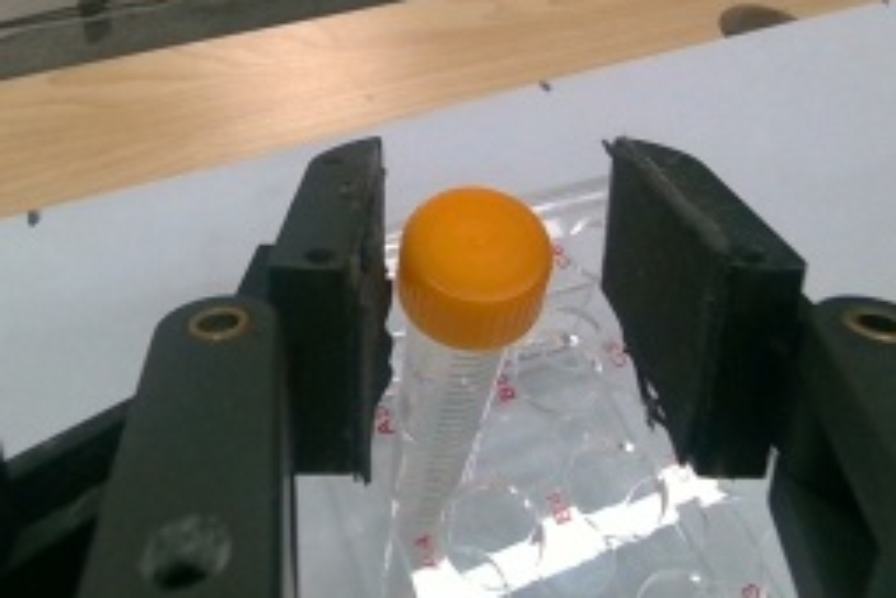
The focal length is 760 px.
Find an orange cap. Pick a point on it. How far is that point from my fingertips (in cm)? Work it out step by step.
Where the fingertips would meet: at (486, 205), depth ≈ 11.2 cm
Orange cap: at (474, 246), depth ≈ 10.2 cm
Ahead = object depth - fingertip depth = 10.2 - 11.2 = -1.0 cm
Right of the fingertips ≈ -0.2 cm
Down from the fingertips ≈ 0.5 cm
Distance = sqrt(ahead^2 + right^2 + down^2) = sqrt((-1.0)^2 + (-0.2)^2 + 0.5^2) = 1.1 cm
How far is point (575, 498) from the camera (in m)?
0.20
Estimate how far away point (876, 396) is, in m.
0.06
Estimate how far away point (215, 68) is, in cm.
34.3
